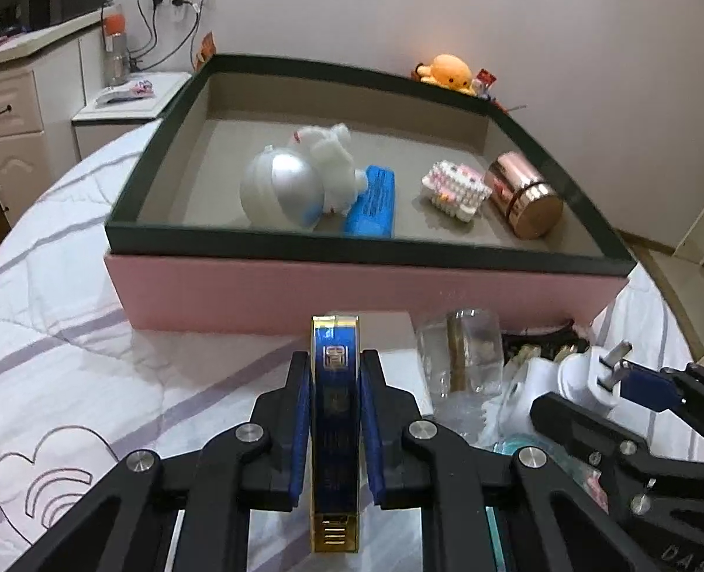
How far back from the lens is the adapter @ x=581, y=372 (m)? around 0.128 m
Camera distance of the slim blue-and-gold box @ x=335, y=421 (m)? around 0.106 m
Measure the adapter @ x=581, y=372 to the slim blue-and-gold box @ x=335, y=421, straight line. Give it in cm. around 10.5 cm
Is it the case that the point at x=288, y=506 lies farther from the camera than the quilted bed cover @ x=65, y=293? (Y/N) N
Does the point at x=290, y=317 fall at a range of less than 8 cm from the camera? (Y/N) N
